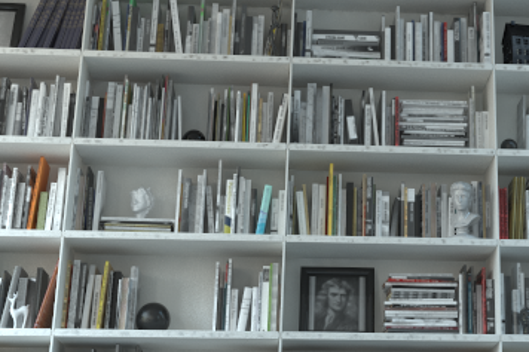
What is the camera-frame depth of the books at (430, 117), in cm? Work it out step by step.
Edge pixels: (400, 117), (467, 117)
True size parallel to the image plane ≈ 28.3 cm
Size in pixels = 467 − 400 = 67 px
Focal length ≈ 1320 px
Depth = focal length × true size / size in pixels = 1320 × 28.3 / 67 = 557.6 cm
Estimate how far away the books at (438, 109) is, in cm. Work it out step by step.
Edge pixels: (400, 110), (467, 111)
True size parallel to the image plane ≈ 28.7 cm
Size in pixels = √((467 − 400)² + (111 − 110)²) = 67 px
Depth = focal length × true size / size in pixels = 1320 × 28.7 / 67 = 565.4 cm
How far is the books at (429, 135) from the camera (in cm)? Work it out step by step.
Edge pixels: (400, 136), (467, 136)
True size parallel to the image plane ≈ 28.2 cm
Size in pixels = 467 − 400 = 67 px
Depth = focal length × true size / size in pixels = 1320 × 28.2 / 67 = 555.6 cm
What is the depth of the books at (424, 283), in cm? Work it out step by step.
Edge pixels: (385, 281), (458, 282)
True size parallel to the image plane ≈ 29.2 cm
Size in pixels = √((458 − 385)² + (282 − 281)²) = 73 px
Depth = focal length × true size / size in pixels = 1320 × 29.2 / 73 = 528.0 cm
